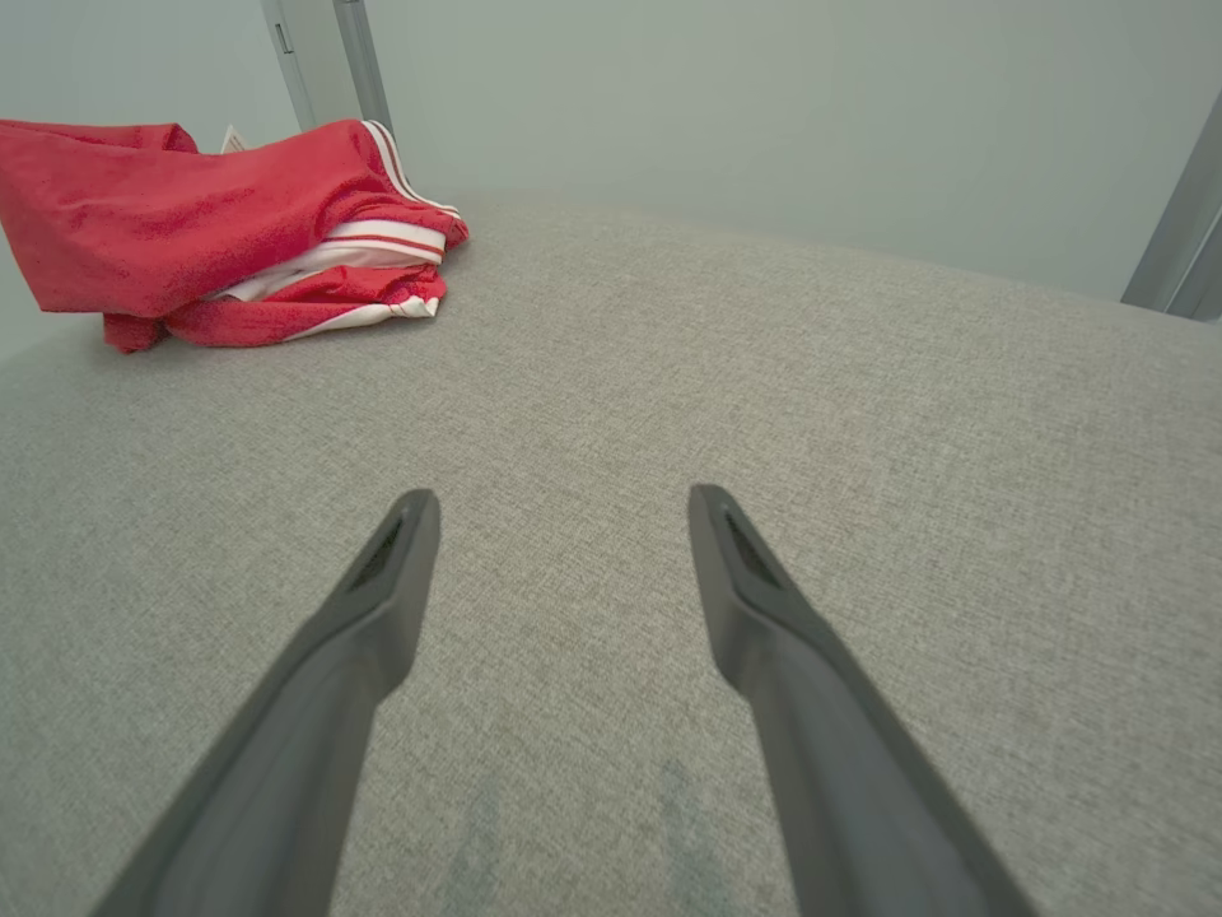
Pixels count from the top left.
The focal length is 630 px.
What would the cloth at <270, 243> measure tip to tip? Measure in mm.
around 241 mm

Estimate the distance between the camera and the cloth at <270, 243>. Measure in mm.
around 335 mm

